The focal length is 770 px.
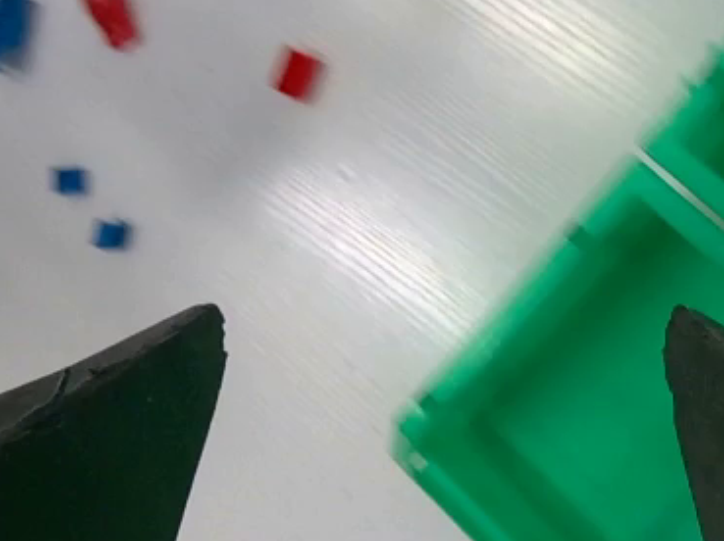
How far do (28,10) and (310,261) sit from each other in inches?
9.78

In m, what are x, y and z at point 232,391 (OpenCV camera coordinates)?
(-0.070, 0.066, 0.445)

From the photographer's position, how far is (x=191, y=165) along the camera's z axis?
44.8 cm

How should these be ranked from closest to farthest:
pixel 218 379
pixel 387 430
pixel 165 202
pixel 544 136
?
pixel 218 379 < pixel 544 136 < pixel 387 430 < pixel 165 202

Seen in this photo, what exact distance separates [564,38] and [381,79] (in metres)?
0.095

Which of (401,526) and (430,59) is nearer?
(430,59)

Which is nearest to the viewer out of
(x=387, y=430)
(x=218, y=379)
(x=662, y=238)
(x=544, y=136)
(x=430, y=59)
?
(x=218, y=379)

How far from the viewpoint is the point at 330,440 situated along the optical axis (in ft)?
1.372

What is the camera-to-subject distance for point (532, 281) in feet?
0.922

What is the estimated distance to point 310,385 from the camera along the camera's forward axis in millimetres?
422

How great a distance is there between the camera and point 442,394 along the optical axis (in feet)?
0.992

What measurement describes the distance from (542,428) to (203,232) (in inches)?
8.50

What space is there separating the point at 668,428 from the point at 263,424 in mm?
215

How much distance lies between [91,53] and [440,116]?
9.00 inches

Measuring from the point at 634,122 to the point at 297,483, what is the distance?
25.8 cm

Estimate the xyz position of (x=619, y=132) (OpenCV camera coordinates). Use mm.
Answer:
(117, -63, 336)

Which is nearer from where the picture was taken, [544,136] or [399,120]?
[544,136]

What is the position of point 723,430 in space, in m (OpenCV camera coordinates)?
(0.053, 0.024, 0.109)

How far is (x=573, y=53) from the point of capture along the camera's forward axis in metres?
0.343

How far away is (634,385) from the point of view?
341 millimetres

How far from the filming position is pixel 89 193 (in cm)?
48.4

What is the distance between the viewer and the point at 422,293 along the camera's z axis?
0.387 m
